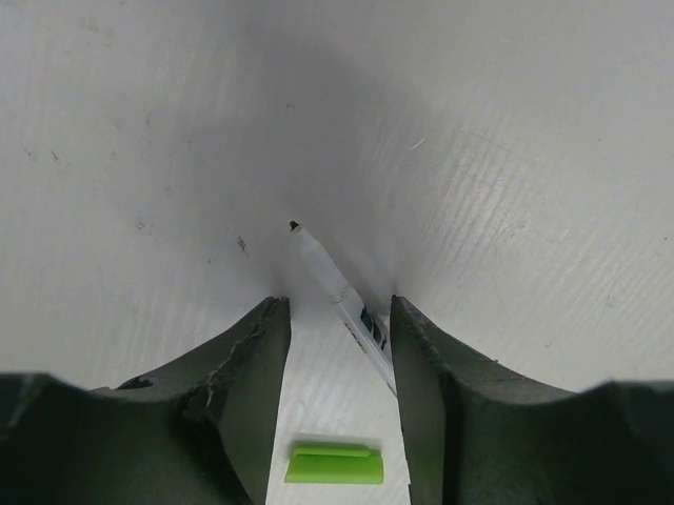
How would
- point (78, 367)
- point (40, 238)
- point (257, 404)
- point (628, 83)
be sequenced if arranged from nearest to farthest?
point (257, 404) < point (628, 83) < point (40, 238) < point (78, 367)

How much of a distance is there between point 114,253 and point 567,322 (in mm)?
167

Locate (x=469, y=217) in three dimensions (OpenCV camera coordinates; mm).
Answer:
(44, -13, 138)

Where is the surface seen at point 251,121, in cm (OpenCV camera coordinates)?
(-2.7, -4.2, 12.8)

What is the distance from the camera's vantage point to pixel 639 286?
148 millimetres

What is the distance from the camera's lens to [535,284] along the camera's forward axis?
0.148m

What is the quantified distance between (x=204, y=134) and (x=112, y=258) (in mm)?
57

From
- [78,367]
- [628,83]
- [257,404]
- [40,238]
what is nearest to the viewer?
[257,404]

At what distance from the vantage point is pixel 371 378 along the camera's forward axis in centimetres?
16.4

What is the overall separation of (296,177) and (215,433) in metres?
0.086

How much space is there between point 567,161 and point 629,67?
0.030 meters

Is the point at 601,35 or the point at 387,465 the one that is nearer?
the point at 601,35

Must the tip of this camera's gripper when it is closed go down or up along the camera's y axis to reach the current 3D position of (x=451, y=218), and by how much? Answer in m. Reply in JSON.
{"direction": "up", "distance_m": 0.031}

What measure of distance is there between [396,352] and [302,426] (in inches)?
2.64

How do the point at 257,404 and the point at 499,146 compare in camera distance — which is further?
the point at 499,146

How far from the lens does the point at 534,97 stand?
0.124 meters

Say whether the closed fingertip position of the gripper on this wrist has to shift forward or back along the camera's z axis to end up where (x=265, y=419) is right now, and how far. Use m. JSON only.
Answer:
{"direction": "back", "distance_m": 0.037}

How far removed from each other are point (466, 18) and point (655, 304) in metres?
0.122

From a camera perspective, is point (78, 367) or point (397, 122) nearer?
point (397, 122)

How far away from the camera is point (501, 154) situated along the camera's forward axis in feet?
0.428

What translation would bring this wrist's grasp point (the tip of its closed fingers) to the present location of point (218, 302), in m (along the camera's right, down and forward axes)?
(-0.044, -0.001, 0.002)

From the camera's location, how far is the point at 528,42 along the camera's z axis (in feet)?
0.390

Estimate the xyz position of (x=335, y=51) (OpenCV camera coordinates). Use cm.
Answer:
(-0.1, -6.0, 12.0)

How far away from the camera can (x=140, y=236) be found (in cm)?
14.2

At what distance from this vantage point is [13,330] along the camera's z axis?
0.516 feet

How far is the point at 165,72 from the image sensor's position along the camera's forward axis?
0.122 metres

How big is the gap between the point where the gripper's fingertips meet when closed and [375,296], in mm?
14
